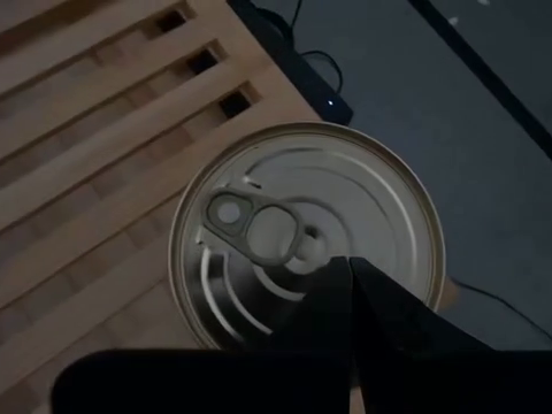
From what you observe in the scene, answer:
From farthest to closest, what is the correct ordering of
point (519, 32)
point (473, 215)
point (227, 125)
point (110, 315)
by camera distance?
point (519, 32) → point (473, 215) → point (227, 125) → point (110, 315)

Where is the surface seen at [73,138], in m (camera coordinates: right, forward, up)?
(-0.090, 0.175, 0.031)

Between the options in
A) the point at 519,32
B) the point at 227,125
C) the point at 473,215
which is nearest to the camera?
the point at 227,125

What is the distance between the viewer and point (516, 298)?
2.968 ft

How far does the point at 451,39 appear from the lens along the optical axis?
3.618 ft

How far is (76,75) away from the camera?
0.184 m

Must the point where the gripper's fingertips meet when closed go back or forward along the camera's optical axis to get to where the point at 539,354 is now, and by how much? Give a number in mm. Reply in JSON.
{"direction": "back", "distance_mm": 75}

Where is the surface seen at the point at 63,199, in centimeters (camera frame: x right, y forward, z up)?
(-8.9, 16.6, 0.3)

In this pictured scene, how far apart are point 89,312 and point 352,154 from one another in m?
0.119

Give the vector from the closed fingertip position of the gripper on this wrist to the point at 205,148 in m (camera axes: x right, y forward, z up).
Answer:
(-0.053, 0.063, 0.045)

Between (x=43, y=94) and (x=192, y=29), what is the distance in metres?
0.075

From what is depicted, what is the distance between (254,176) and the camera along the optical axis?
0.447 ft

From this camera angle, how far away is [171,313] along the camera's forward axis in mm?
153

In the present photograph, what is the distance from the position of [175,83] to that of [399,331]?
0.162m

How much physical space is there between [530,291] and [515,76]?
673mm

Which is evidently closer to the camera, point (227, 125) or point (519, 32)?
point (227, 125)

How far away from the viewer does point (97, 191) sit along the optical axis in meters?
0.167

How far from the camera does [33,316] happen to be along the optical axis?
0.153 meters

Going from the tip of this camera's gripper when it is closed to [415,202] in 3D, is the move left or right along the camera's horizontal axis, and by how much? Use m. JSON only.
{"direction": "right", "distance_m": 0.029}

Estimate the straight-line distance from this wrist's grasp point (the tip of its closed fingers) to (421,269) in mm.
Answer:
35

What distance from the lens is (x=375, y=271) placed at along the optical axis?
0.092m

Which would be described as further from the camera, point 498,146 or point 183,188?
point 498,146

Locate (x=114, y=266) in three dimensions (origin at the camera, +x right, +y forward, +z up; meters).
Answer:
(-0.065, 0.158, -0.024)

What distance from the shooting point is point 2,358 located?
0.149 metres

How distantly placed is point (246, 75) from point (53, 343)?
0.451ft

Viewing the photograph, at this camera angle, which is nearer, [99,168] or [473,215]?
[99,168]

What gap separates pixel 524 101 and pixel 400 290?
1.297 m
